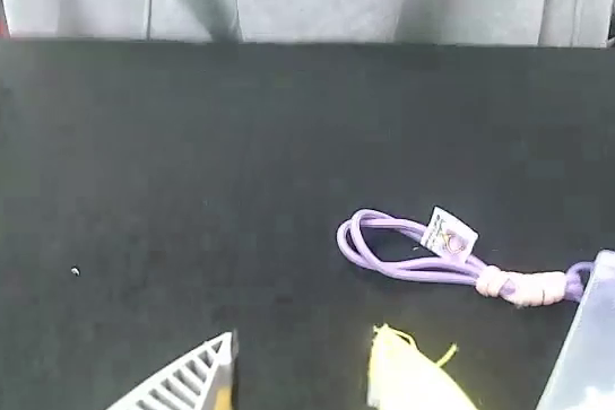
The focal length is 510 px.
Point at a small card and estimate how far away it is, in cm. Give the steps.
Pixel: (449, 237)
Edges: (428, 225), (471, 250)
Span in the image = √((471 - 428)² + (250 - 225)²) = 50 px
Physical span ≈ 2.9 cm
Distance from the camera = focal length × physical span / span in the image = 510 × 2.9 / 50 = 29.6 cm
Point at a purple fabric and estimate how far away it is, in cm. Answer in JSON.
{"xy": [434, 269], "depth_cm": 31.6}
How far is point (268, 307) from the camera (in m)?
0.304
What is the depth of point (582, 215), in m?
0.332
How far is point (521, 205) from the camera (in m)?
0.339
